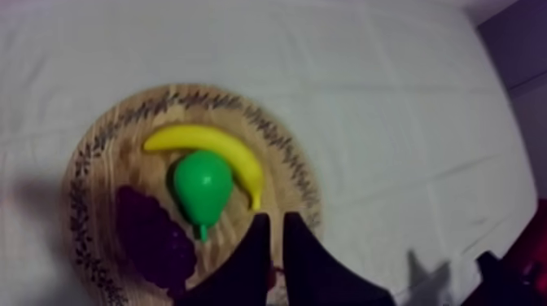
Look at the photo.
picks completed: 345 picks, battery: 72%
Depth to the pear at (x=201, y=187), please. Round it.
about 33 cm
Let me check the distance from the pear at (x=201, y=187) to the surface at (x=454, y=182). Round it.
about 52 cm
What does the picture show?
A gripper is above a round wooden board holding a banana, a green pear and a bunch of purple grapes, all on a white cloth.
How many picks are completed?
345 picks have been completed.
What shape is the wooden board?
The wooden board is round.
